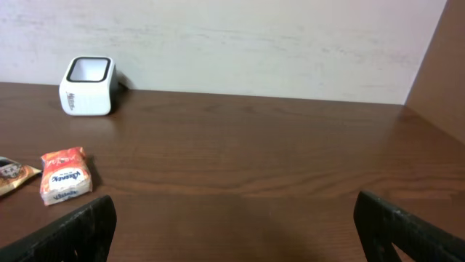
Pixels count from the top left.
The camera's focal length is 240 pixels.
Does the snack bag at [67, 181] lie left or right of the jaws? left
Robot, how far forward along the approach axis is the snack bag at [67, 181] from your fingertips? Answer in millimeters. approx. 155 millimeters
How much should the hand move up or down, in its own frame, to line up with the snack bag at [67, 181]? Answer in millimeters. 101 millimeters down
